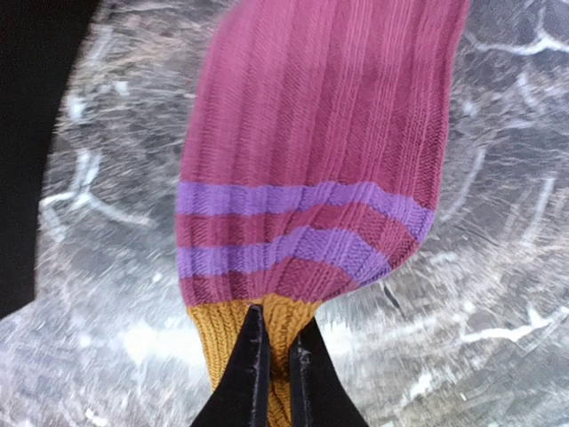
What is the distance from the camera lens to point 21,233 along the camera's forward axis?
0.129m

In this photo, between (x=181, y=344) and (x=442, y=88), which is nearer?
(x=442, y=88)

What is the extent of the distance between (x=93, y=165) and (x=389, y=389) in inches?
7.83

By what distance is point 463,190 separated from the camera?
4.90 inches

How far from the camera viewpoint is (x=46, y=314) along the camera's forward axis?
154mm

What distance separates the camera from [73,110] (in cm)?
13.2

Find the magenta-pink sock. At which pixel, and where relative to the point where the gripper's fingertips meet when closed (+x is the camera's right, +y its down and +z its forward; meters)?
[311, 132], offset (0.012, -0.059, 0.027)

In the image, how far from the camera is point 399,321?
0.447 ft

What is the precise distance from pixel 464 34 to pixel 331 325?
15.9 cm

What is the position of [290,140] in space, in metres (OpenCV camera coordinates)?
(0.005, -0.026, 0.108)

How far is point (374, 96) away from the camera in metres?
0.108

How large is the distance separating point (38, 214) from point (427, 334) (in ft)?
0.738

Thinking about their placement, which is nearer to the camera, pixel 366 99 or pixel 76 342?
pixel 366 99

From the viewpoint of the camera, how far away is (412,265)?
0.432 feet

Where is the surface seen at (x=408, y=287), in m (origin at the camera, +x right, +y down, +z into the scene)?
(0.063, 0.035, 0.133)

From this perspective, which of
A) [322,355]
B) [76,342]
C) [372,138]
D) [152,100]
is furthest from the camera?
[76,342]

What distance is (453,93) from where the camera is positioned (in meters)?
0.118

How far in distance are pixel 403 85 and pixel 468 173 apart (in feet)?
0.175
